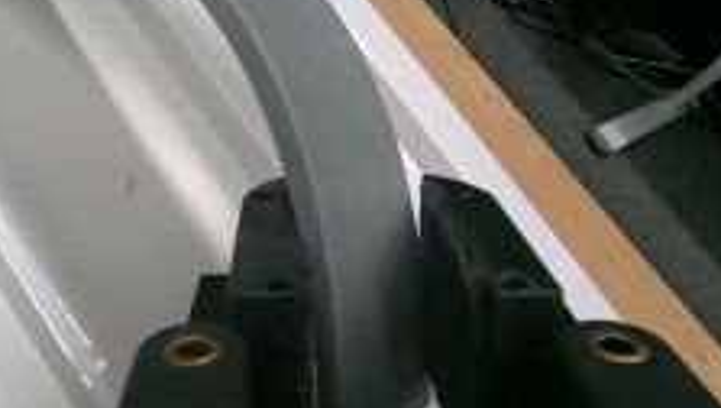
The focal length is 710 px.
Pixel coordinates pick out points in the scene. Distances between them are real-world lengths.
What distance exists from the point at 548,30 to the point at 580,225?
1580 millimetres

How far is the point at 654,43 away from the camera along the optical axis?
2.03 metres

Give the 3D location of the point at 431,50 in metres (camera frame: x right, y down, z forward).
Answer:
(0.041, -0.090, 0.415)

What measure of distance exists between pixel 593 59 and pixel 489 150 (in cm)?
163.7

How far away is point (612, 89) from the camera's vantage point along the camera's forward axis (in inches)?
73.19

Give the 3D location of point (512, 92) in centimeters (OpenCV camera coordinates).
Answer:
(34.6, -25.7, 164.3)

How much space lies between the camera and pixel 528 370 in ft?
0.25

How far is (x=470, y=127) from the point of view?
386 mm

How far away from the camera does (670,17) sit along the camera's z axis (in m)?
1.95

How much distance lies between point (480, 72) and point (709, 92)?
177.6cm

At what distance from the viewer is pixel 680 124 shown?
1926 mm

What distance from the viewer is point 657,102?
1.85 metres

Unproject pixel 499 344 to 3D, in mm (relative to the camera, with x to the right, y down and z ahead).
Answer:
(14, 15, 76)

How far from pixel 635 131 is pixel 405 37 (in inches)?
57.92

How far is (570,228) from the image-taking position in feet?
1.28

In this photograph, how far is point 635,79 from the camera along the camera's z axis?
1.93m

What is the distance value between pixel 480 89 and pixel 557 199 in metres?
0.08
